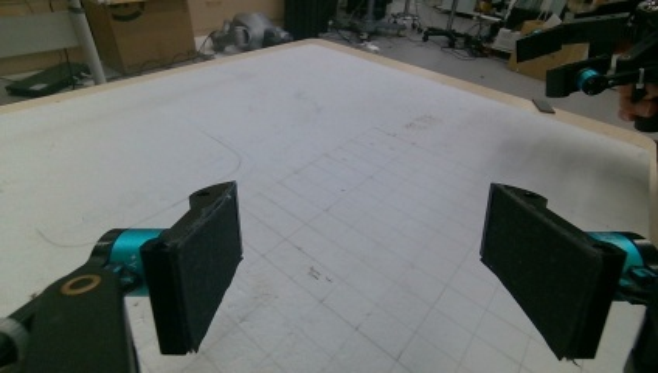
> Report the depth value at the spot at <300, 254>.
The depth is 0.214 metres.
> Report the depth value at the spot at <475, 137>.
The depth is 0.364 metres.
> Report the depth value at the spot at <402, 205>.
The depth is 0.261 metres.
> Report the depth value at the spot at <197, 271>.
The depth is 0.073 metres.
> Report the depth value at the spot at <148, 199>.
The depth is 0.243 metres.
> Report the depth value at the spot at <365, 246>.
The depth is 0.224 metres.
